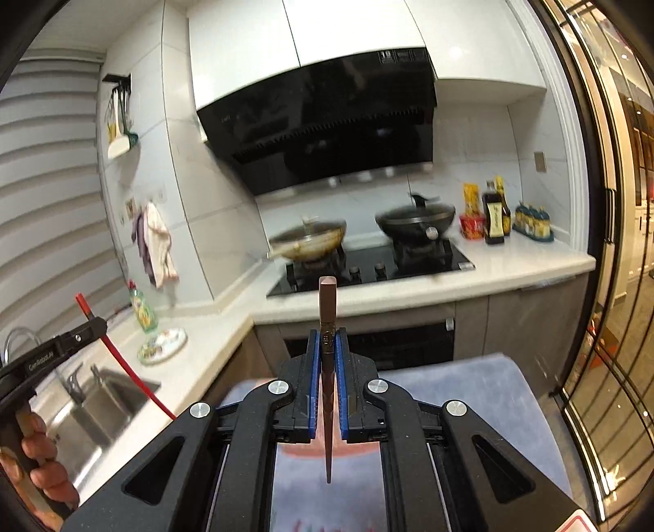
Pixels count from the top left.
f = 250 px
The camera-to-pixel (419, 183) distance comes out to forty-four inches.
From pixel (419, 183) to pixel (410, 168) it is four inches.
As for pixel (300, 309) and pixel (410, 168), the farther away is pixel (410, 168).
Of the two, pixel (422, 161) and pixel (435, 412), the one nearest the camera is pixel (435, 412).
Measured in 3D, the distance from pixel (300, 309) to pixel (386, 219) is eighteen inches.
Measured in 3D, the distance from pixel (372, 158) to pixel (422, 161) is nine inches.
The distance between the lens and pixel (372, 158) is forty-one inches.
